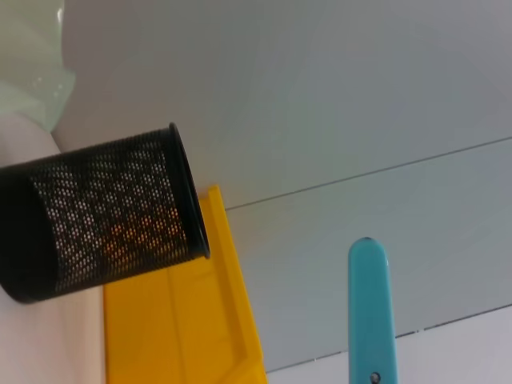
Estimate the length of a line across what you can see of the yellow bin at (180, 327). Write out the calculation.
True size ≈ 12.7 cm
Opposite edges: (104, 289), (244, 285)
Size in pixels = √((244 - 104)² + (289 - 285)²) = 140 px
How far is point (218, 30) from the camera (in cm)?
37.3
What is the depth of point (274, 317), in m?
0.692
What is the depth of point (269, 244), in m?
0.572
